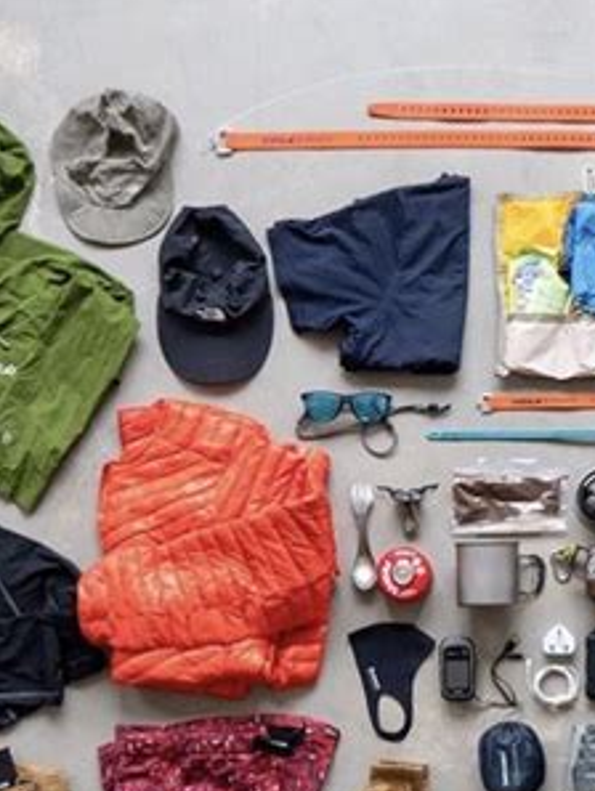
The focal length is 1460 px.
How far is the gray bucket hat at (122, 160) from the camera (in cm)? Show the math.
Edges: (114, 89), (114, 248)
Actual size ≈ 32.6 cm
Apparent size = 248 − 89 = 159 px
Distance from the camera = focal length × actual size ÷ apparent size = 1460 × 32.6 ÷ 159 = 299.3 cm
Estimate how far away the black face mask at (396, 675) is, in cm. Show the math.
Edges: (390, 621), (390, 742)
Actual size ≈ 24.4 cm
Apparent size = 742 − 621 = 121 px
Distance from the camera = focal length × actual size ÷ apparent size = 1460 × 24.4 ÷ 121 = 294.4 cm
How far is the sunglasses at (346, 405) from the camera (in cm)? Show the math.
Edges: (301, 407), (392, 407)
Actual size ≈ 18.2 cm
Apparent size = 392 − 301 = 91 px
Distance from the camera = focal length × actual size ÷ apparent size = 1460 × 18.2 ÷ 91 = 292.0 cm
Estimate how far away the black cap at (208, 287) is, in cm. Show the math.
Edges: (216, 205), (215, 391)
Actual size ≈ 37.8 cm
Apparent size = √((216 − 215)² + (391 − 205)²) = 186 px
Distance from the camera = focal length × actual size ÷ apparent size = 1460 × 37.8 ÷ 186 = 296.7 cm
